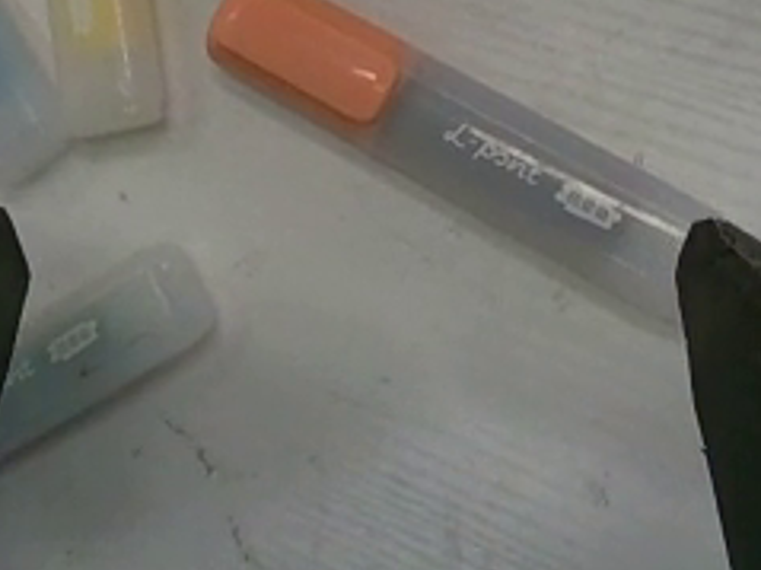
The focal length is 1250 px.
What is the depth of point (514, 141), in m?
0.248
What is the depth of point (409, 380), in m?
0.261
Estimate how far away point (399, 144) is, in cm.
25.5
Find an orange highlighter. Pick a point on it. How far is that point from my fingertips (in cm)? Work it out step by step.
Where the fingertips would meet: at (345, 250), depth ≈ 14.9 cm
Orange highlighter: at (447, 151), depth ≈ 25.1 cm
Ahead = object depth - fingertip depth = 25.1 - 14.9 = 10.2 cm
Right of the fingertips ≈ 1.6 cm
Down from the fingertips ≈ -0.9 cm
Distance = √(ahead² + right² + down²) = √(10.2² + 1.6² + (-0.9)²) = 10.4 cm
